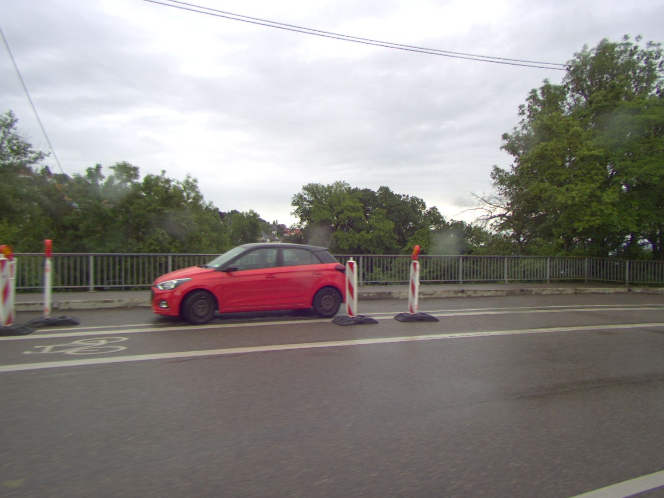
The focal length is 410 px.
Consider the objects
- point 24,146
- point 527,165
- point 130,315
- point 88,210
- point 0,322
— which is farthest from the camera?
point 88,210

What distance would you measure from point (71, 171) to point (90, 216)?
3348 millimetres

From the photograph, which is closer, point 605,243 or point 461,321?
point 461,321

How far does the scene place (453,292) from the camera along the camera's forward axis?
12.3 metres

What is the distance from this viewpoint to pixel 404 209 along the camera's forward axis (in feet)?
204

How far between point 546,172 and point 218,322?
14919mm

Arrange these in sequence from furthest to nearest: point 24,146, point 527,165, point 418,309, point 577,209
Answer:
point 24,146 > point 527,165 > point 577,209 > point 418,309

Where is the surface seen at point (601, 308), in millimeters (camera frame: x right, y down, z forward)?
(6573, 1404, 10300)

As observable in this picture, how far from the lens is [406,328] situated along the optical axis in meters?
8.21

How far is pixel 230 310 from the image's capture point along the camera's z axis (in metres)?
7.81

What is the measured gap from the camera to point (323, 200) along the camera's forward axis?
188 feet

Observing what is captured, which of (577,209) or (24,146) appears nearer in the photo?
(577,209)

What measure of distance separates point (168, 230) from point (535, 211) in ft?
84.4

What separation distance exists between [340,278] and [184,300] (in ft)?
9.80

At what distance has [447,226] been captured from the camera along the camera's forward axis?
233 feet

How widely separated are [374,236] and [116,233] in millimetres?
37297

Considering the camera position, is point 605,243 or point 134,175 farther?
point 134,175

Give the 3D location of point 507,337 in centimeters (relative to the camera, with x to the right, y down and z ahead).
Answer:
(287, 139, 684)

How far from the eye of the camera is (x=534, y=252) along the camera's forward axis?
61.6ft

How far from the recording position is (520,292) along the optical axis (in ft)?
42.2

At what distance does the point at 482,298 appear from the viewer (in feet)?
38.5

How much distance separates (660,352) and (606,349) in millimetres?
728

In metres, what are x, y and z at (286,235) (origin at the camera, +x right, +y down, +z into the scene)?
(-7.59, -2.23, 68.41)
